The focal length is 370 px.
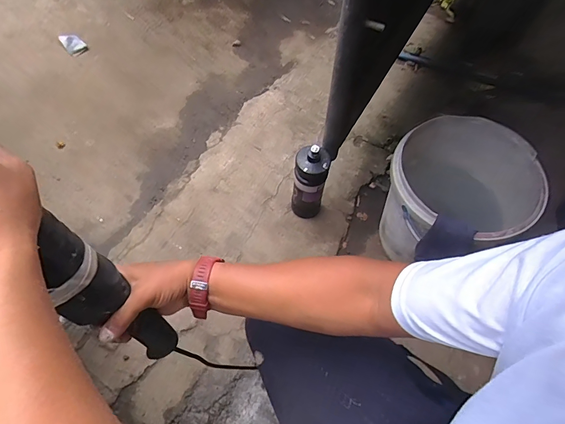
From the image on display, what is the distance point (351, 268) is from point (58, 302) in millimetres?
310

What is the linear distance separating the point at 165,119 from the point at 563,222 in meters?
1.116

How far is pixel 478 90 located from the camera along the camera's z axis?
1.259 m

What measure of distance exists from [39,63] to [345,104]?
115.1 centimetres

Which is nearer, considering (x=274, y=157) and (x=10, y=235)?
(x=10, y=235)

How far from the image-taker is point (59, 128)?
3.859ft

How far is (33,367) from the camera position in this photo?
19.5cm

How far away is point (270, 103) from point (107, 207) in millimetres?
586

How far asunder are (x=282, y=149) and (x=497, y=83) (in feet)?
2.528

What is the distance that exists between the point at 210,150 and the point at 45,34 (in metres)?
0.839

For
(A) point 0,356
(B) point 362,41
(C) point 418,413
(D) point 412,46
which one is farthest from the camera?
(D) point 412,46

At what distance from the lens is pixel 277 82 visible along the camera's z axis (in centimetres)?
127.5

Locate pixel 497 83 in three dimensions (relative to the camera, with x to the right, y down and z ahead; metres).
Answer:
(0.724, -0.431, 1.253)

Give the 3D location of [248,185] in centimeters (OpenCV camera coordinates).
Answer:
(-10.0, -7.6, 107.7)

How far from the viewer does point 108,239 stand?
1.002 m

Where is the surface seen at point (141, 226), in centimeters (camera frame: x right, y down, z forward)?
(-38.6, 4.0, 101.9)

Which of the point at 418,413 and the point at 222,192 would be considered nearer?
the point at 418,413

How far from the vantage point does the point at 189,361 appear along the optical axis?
0.857 meters

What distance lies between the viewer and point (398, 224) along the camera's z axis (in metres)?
0.852

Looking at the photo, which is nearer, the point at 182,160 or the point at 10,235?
the point at 10,235

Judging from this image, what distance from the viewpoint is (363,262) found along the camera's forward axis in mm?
434

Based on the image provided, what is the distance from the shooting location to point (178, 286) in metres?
0.452

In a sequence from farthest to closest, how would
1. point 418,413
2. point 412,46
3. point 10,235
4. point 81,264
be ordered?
point 412,46 > point 418,413 > point 81,264 > point 10,235
